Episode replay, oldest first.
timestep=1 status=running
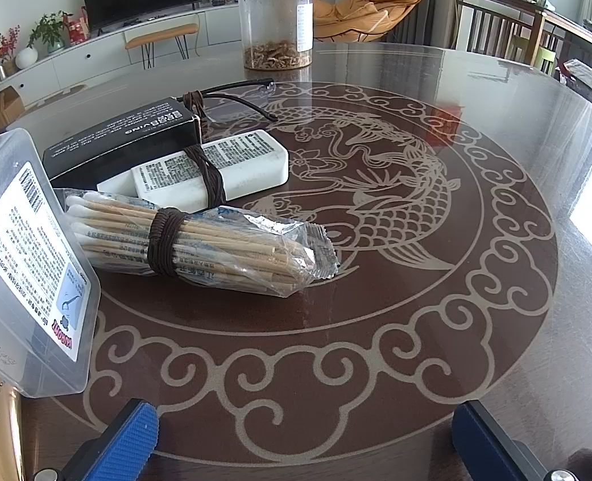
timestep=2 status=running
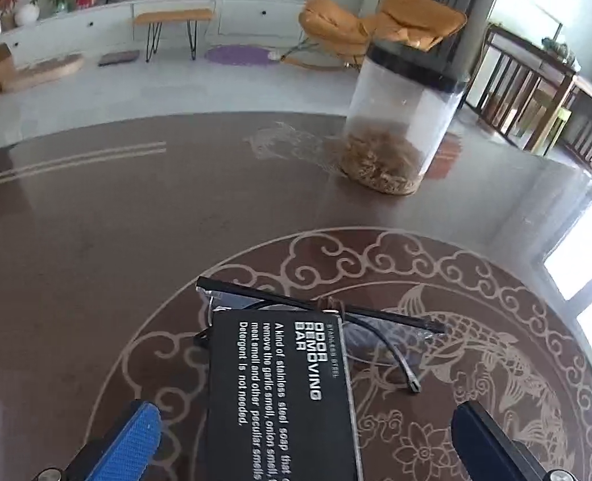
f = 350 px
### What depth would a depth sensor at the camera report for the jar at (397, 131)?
Approximately 0.266 m.

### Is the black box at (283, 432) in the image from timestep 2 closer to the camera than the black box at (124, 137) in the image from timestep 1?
Yes.

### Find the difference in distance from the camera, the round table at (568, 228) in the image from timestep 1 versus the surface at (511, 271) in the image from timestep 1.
Approximately 0.028 m.

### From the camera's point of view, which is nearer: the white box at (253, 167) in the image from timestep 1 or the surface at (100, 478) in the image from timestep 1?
The surface at (100, 478) in the image from timestep 1.

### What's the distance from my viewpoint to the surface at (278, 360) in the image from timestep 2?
Approximately 0.137 m.

